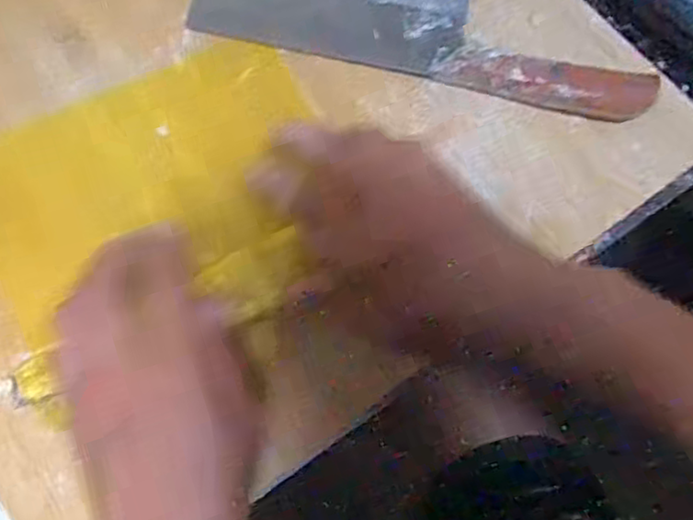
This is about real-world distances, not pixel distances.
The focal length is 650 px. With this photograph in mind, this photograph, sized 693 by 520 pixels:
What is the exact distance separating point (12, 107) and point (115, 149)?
0.238 feet

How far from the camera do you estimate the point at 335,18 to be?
45.4 centimetres

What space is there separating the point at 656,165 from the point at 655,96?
4.3cm

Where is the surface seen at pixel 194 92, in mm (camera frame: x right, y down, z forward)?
(-100, -108, 414)

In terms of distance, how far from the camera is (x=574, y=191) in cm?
43.9

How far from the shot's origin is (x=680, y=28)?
495mm

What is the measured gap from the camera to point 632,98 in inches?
17.61

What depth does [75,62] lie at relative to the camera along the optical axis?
0.406 metres

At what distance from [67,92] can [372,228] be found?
0.216 metres

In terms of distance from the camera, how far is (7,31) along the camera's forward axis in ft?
1.346

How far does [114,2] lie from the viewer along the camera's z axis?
1.411 ft

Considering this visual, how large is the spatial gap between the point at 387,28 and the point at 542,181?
5.60 inches

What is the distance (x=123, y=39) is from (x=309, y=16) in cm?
12.6

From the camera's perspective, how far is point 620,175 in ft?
1.468

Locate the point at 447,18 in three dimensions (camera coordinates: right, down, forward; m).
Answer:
(0.061, -0.158, 0.452)

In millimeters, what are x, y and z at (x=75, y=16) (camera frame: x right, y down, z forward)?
(-184, -164, 421)

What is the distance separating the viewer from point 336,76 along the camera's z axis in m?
0.438

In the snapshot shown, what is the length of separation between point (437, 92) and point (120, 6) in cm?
21.9
